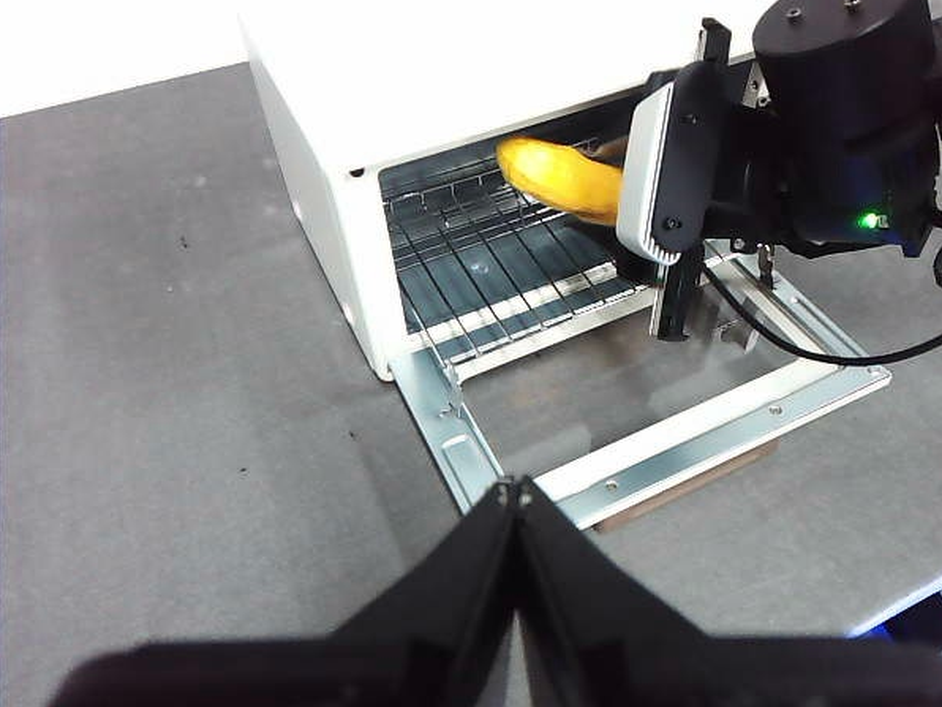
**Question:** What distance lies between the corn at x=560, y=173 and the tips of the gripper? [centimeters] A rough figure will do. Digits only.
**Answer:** 28

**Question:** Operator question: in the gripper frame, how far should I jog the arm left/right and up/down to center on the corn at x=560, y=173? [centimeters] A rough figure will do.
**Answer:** 2 to the right / 3 up

